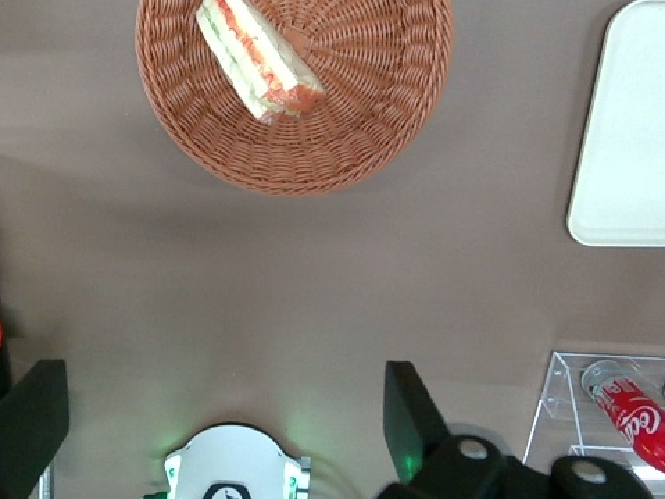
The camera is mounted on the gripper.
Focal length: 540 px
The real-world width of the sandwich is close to 6 centimeters.
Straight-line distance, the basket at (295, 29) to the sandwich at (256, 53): 9 centimeters.
